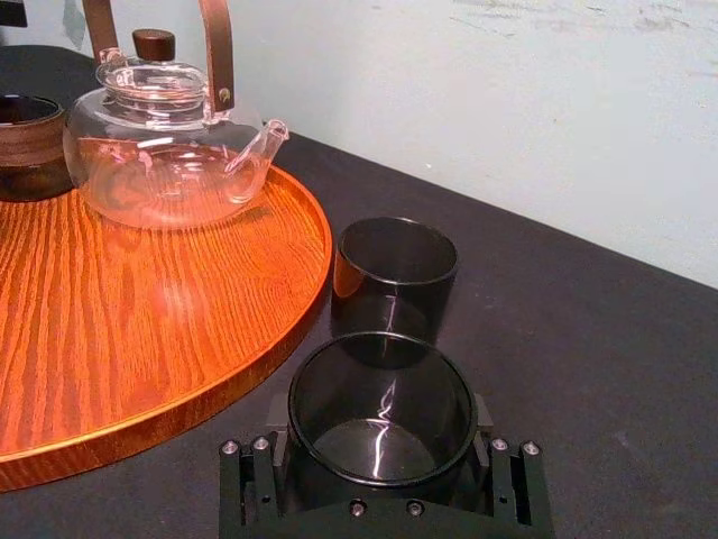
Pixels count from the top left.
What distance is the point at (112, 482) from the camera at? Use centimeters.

17.8

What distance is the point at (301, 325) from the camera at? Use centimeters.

24.6

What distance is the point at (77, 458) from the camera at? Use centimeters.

17.4

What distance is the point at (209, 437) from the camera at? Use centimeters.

19.9

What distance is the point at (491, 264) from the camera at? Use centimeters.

34.2

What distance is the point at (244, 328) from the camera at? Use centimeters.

25.2

